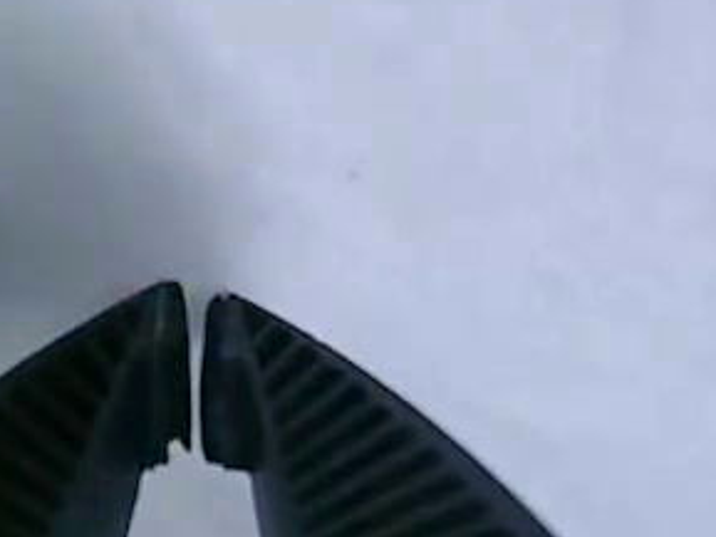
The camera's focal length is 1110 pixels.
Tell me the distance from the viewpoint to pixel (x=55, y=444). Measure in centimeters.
10.2

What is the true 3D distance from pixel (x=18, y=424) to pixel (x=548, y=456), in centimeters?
7.0

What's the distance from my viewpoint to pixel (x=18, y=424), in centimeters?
10.3

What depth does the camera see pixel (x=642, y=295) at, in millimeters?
133

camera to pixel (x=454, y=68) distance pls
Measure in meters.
0.117

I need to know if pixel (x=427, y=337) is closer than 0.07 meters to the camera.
nope

